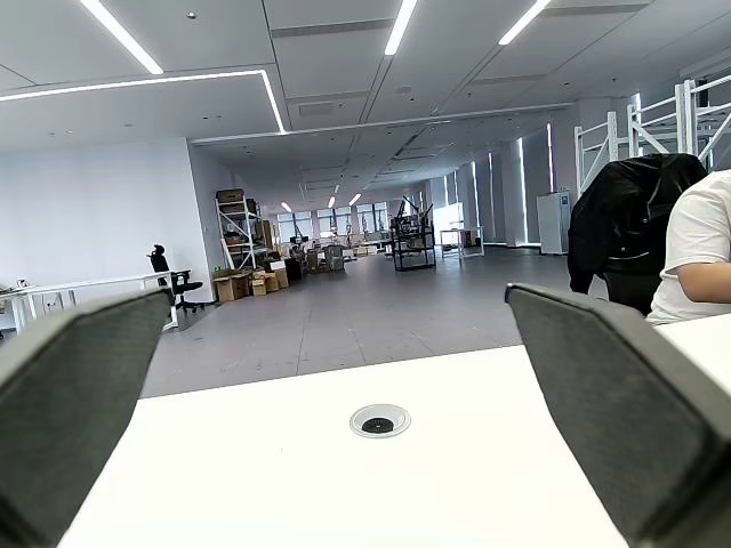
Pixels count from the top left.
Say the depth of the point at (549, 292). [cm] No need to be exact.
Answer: 7 centimetres
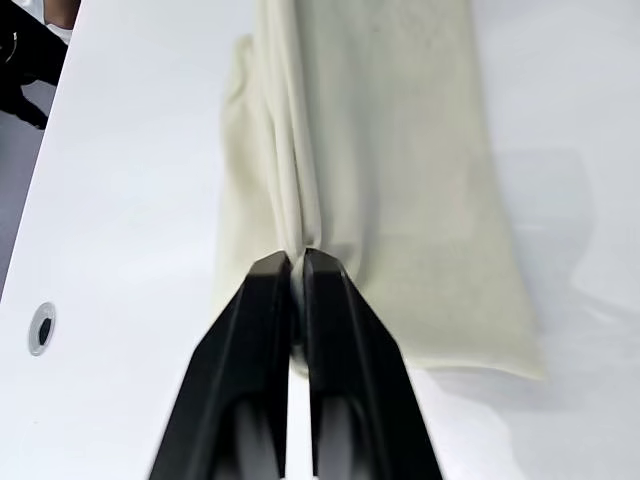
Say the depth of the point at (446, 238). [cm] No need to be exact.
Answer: 14 centimetres
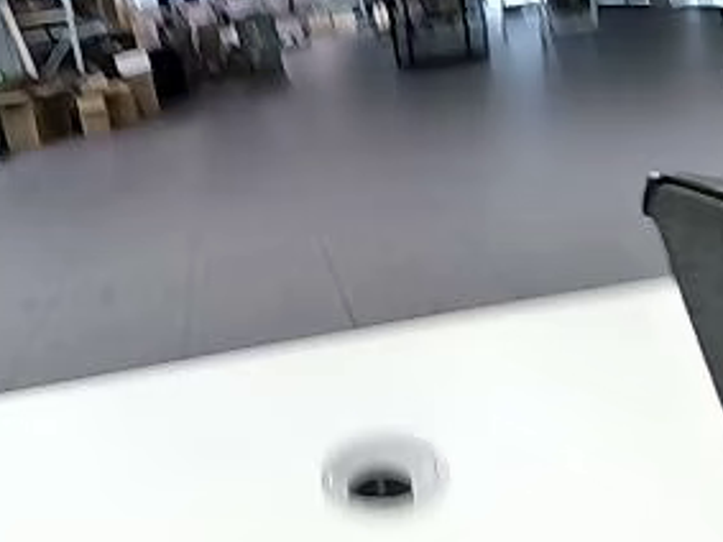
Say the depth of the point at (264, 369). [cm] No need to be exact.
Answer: 51 centimetres
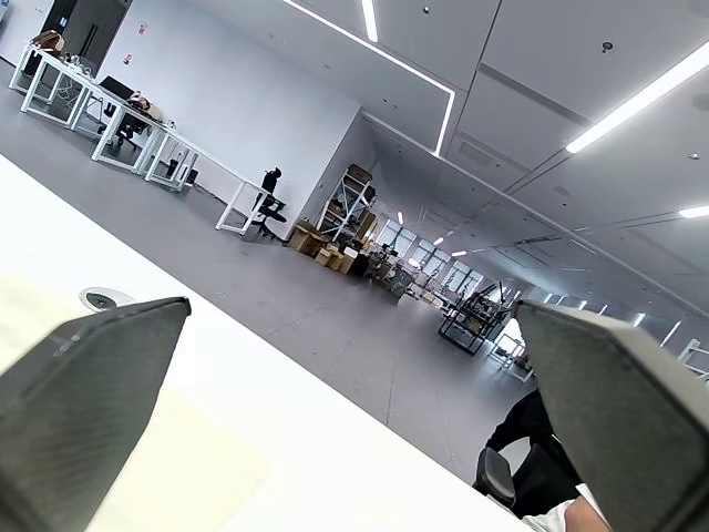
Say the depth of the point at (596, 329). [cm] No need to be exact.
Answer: 6 centimetres
